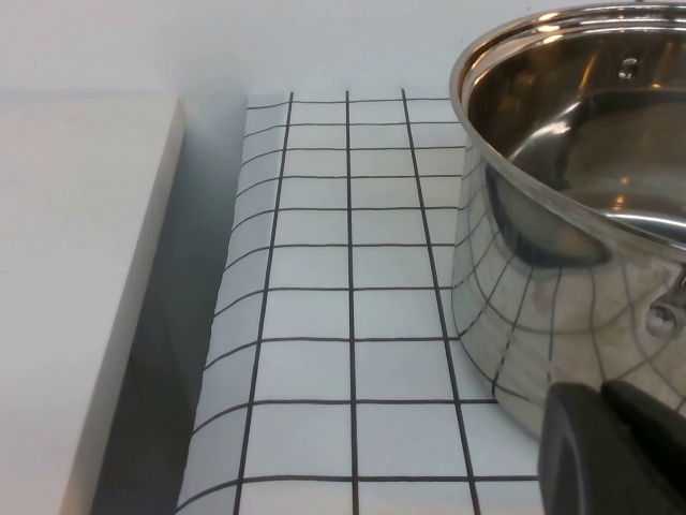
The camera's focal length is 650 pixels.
> Tell me the depth offset from point (526, 336) to the white slab located at (74, 267). (in m)
0.137
> Tell me the depth offset from point (669, 414) to point (286, 24). (in m)
0.463
> Tell me the depth offset from point (498, 251) to point (506, 89). (in m)
0.069
> Tell me the depth offset from point (480, 341) to point (443, 145). (in m)
0.209
> How much is the distance from the white slab located at (74, 267) to point (443, 145) (m)?
0.287
